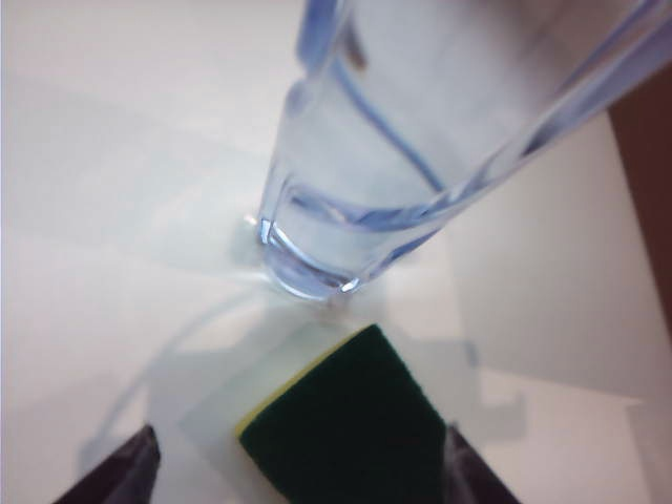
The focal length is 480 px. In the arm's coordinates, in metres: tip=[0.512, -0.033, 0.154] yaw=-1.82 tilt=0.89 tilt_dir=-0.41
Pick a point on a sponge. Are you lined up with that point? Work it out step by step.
Sponge: pixel (351, 433)
Where the gripper would land if lowered vertically: (270, 441)
Error right in the picture ≈ 0.030 m
Error up in the picture ≈ 0.004 m
Picture right, in the arm's axes = (cos(yaw), sin(yaw)) = (cos(-1.82), sin(-1.82)) = (-0.247, -0.969)
Picture up, in the arm's axes = (-sin(yaw), cos(yaw)) = (0.969, -0.247)
Move = error right * picture right + error up * picture up = 0.030 * (-0.247, -0.969) + 0.004 * (0.969, -0.247) = (-0.004, -0.030) m
Target = tip + move = (0.512, -0.033) + (-0.004, -0.030) = (0.508, -0.063) m
Length of the move = sqrt((-0.004)^2 + (-0.030)^2) = 0.030 m
Lined up (within 0.02 m)? 0.030 >= 0.02, so no
